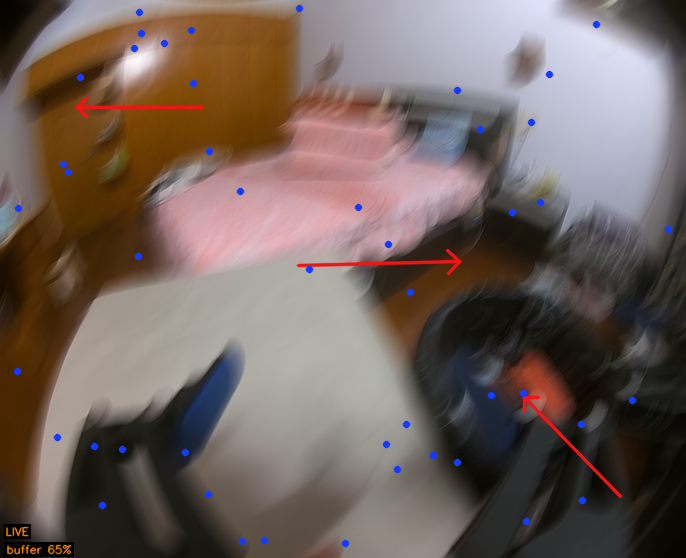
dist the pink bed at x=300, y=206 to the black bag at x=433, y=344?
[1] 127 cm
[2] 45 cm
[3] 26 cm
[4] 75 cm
[4] 75 cm
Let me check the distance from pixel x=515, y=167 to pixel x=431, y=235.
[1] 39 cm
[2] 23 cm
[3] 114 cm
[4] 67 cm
[3] 114 cm
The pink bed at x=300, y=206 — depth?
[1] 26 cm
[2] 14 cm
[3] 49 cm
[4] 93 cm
[4] 93 cm
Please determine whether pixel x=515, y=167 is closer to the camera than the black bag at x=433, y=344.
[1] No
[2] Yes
[1] No
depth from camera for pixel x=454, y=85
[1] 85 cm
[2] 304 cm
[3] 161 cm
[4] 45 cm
[3] 161 cm
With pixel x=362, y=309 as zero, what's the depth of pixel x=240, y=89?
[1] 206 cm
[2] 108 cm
[1] 206 cm
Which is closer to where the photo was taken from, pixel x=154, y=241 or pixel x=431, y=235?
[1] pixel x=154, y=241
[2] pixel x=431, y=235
[2] pixel x=431, y=235
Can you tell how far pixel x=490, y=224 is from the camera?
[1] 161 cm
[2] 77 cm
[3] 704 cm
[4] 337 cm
[1] 161 cm
